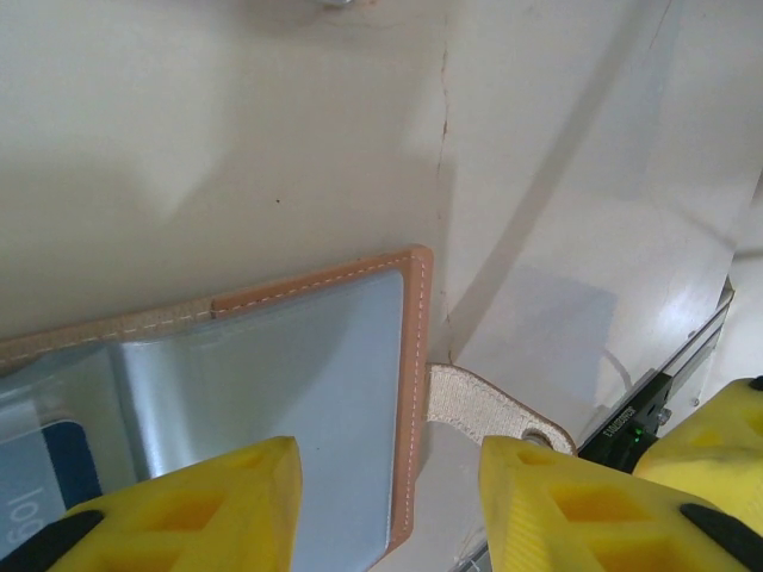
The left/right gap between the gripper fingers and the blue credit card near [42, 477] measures 0.051 m left.
